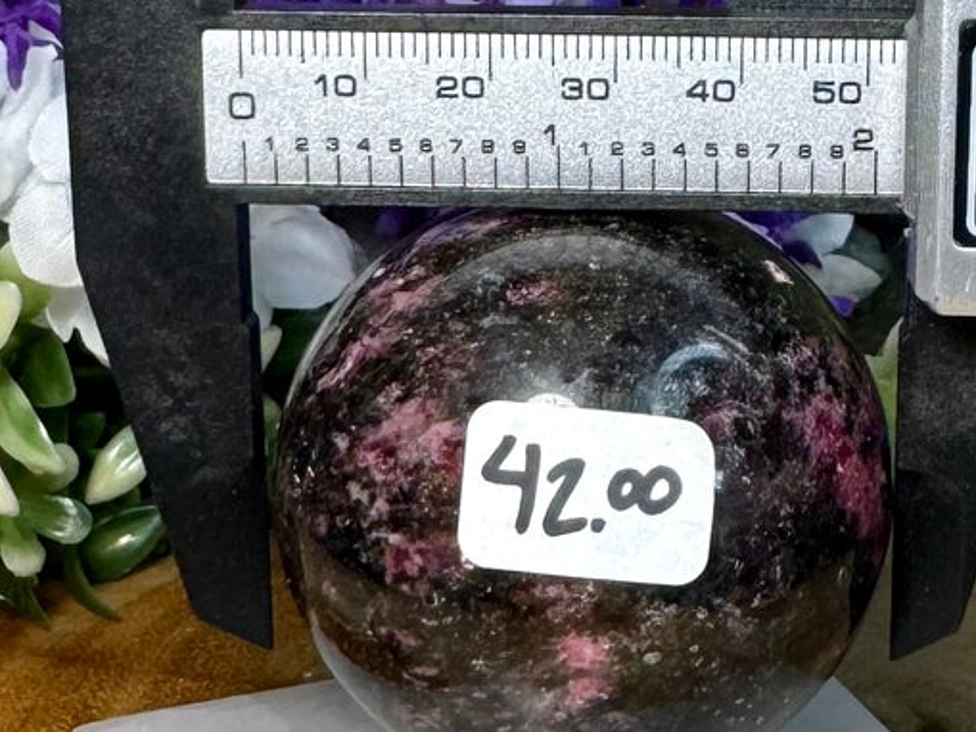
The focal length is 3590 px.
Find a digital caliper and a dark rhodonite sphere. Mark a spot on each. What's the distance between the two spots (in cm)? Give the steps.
Digital caliper: at (907, 117), depth: about 28.6 cm
Dark rhodonite sphere: at (583, 629), depth: about 28.4 cm
Difference across the image: about 4.8 cm
Depth difference = 28.6 - 28.4 = 0.2 cm
Total distance = sqrt(difference across the image^2 + depth difference^2) = sqrt(4.8^2 + 0.2^2) = 4.8 cm
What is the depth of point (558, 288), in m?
0.286
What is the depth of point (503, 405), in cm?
28.0
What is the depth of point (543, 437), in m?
0.279
